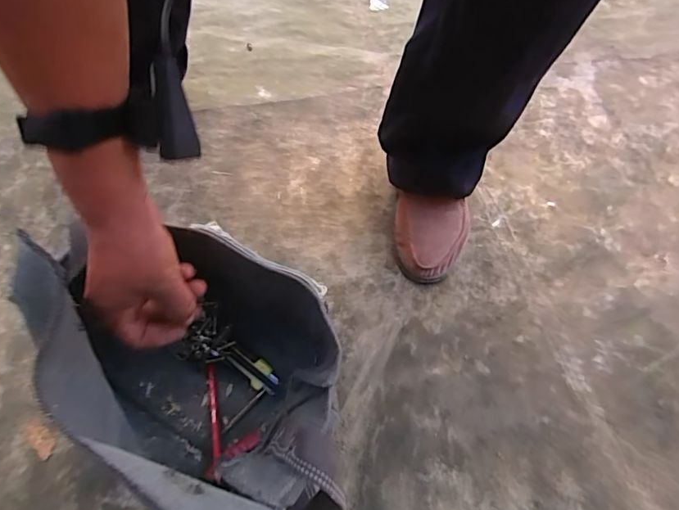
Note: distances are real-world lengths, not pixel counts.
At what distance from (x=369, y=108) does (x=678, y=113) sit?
513mm

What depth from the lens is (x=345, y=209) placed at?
2.232 ft

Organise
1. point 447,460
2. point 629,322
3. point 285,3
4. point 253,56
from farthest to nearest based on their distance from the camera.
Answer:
1. point 285,3
2. point 253,56
3. point 629,322
4. point 447,460

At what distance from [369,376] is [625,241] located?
40.9cm

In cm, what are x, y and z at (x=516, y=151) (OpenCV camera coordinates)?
(27.4, -16.6, 77.6)

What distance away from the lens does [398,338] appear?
58.3cm

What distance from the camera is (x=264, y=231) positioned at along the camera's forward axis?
0.65 m

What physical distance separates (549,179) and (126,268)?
62.5 cm

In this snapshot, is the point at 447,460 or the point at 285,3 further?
the point at 285,3

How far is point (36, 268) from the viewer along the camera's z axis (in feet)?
1.10

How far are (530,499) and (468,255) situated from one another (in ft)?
0.94

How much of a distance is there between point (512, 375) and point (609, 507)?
0.15 metres

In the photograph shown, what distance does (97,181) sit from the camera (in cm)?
29.8

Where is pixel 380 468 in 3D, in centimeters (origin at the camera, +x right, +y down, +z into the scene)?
(3.9, 22.2, 51.4)

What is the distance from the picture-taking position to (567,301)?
0.65m

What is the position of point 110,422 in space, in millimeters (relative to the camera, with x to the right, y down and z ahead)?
(-185, 134, 368)

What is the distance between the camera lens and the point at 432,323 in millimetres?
598

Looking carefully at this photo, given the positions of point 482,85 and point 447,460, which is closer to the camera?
point 482,85

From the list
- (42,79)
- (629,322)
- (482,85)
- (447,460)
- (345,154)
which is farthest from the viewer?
(345,154)

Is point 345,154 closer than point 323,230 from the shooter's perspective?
No

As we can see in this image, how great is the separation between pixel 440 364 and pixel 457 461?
0.10 meters

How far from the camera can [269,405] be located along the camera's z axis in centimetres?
52.2

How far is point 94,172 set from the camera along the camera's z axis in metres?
0.29
